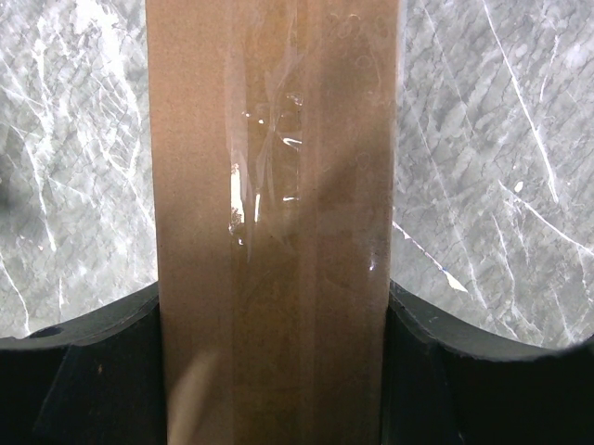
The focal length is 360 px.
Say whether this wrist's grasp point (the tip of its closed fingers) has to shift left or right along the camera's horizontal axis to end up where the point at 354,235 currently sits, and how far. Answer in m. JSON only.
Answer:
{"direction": "right", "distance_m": 0.021}

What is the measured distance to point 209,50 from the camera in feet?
0.283

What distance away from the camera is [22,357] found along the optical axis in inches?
1.94

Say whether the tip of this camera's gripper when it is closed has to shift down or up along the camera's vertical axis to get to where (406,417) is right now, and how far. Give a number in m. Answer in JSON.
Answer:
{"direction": "down", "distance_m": 0.027}

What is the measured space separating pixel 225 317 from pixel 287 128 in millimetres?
51

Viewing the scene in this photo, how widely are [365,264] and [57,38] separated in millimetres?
289

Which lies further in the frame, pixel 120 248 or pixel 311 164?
pixel 120 248

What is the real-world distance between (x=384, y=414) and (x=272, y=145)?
80 mm

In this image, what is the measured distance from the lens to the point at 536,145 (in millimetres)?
270

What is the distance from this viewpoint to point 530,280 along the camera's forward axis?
28.5 cm

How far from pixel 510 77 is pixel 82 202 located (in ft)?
1.092

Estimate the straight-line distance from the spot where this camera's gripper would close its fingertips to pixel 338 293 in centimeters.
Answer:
5.7

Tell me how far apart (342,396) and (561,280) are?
10.75 inches

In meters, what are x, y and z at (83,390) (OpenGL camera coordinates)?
(-0.038, -0.029, -0.064)

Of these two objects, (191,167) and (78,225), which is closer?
(191,167)

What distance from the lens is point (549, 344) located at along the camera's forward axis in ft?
0.963

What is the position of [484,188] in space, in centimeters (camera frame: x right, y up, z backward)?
(14.3, 2.8, -27.5)

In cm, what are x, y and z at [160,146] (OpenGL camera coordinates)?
(-3.3, 1.9, -8.9)

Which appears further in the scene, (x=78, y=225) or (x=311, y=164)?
(x=78, y=225)

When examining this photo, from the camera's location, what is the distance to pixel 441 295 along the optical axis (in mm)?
287

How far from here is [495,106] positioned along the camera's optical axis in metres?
0.266

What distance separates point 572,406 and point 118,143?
29.3 centimetres

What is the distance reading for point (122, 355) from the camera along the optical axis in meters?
0.077

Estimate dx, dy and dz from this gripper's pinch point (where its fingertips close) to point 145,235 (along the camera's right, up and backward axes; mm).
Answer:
(-110, 10, -130)

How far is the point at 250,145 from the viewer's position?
0.292 feet
